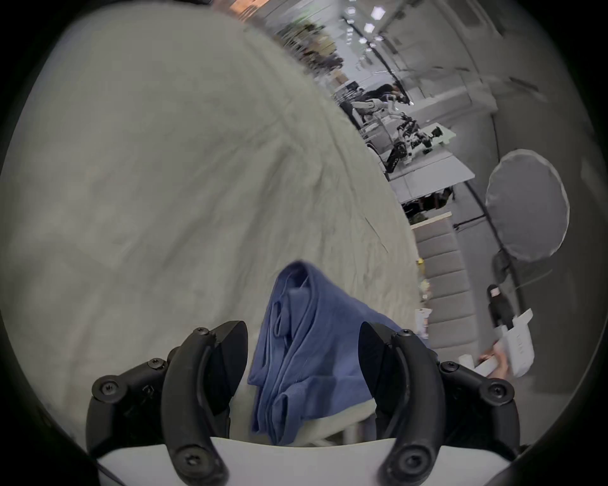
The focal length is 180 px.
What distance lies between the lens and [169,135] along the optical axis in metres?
0.097

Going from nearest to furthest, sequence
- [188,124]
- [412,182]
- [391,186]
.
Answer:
[188,124]
[412,182]
[391,186]

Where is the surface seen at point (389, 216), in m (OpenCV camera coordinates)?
(0.333, -0.108, 0.650)

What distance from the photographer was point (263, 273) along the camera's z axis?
134 millimetres

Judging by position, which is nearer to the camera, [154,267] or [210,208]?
[154,267]

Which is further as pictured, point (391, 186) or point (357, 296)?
point (391, 186)

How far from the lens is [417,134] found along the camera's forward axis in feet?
6.781

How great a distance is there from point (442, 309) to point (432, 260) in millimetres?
366

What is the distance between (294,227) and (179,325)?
0.431ft

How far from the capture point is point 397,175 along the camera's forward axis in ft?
10.903

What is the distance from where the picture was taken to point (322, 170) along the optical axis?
275mm

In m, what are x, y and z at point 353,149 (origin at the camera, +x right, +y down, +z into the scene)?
(0.163, -0.313, 0.533)

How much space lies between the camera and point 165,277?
0.080m

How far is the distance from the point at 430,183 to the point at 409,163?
1043 millimetres

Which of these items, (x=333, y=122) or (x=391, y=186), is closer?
(x=333, y=122)

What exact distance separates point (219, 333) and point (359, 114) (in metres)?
4.349

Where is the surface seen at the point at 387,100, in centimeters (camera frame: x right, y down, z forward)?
(170.3, -296.2, 267.4)

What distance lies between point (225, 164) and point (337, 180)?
22.2cm

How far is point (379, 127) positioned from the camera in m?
3.513

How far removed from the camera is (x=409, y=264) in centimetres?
76.5

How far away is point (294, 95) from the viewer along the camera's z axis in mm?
315

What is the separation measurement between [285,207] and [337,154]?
0.273m

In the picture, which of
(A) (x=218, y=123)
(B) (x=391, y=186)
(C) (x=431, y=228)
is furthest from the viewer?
(B) (x=391, y=186)
